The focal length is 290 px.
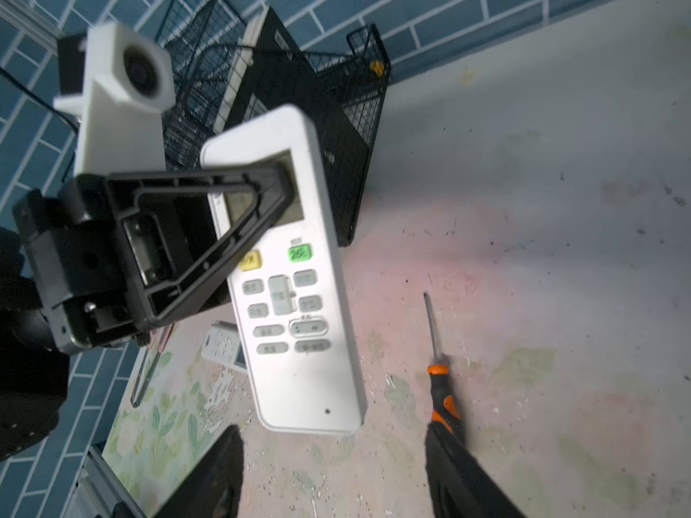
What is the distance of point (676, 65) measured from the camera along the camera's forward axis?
0.288 metres

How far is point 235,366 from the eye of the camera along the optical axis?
43.0cm

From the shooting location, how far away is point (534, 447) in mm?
238

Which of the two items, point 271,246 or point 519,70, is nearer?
point 271,246

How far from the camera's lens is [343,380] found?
0.364 feet

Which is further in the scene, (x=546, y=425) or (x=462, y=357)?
(x=462, y=357)

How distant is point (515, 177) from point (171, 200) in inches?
13.09

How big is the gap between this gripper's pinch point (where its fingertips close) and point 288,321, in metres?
0.042

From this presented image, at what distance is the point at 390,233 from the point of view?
38.4cm

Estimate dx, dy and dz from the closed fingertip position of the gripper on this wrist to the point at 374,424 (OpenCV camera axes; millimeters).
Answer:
(36, 111, 217)

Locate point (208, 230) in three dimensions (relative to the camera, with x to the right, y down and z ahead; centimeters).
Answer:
(-6.0, -1.1, 12.6)

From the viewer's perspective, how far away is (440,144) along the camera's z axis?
1.289ft

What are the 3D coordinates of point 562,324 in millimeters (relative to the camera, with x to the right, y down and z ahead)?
(185, 53, 259)

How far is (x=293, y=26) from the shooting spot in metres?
0.473

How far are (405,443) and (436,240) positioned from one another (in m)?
0.206

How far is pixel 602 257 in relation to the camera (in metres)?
0.262

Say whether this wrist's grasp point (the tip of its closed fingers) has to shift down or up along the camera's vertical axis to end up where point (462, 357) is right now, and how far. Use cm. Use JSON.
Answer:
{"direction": "down", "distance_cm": 3.6}

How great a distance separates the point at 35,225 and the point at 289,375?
10.5 centimetres

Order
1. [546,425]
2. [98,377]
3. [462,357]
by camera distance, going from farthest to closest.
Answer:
[98,377], [462,357], [546,425]

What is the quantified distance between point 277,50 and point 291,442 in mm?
413

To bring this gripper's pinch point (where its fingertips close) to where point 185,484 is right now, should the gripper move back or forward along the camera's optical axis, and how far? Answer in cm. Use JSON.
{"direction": "back", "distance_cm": 2.5}

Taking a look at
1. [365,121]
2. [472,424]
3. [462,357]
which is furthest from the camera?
[365,121]

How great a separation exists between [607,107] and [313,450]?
456 mm

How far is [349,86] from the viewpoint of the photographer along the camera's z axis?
52.9 centimetres

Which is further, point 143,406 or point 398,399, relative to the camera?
point 143,406

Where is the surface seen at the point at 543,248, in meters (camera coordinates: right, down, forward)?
(0.186, -0.008, 0.288)

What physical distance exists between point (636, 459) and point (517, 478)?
0.078m
